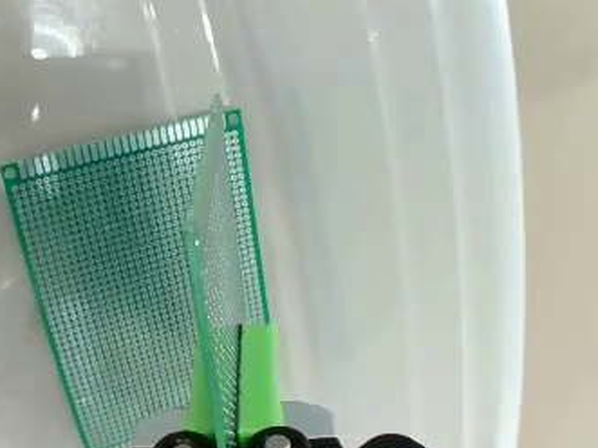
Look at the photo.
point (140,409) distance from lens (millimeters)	237
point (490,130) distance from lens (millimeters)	142
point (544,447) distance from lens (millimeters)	387
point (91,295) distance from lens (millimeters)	214
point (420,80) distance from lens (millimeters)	149
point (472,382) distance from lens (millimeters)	181
